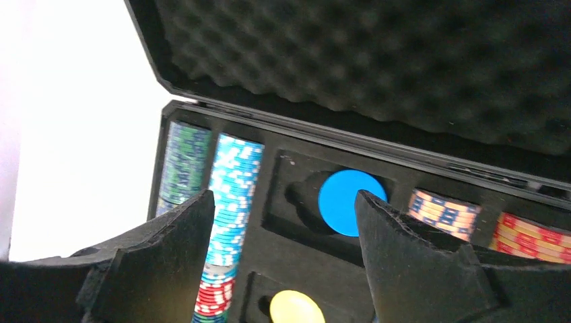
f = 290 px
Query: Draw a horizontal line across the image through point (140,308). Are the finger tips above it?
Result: Yes.
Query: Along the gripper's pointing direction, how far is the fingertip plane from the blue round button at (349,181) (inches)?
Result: About 1.7 in.
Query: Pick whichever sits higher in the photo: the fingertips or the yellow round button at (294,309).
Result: The fingertips.
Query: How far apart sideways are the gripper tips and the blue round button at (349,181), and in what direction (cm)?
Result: 4.7 cm right.
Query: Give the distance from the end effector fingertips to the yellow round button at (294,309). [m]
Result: About 0.148 m.
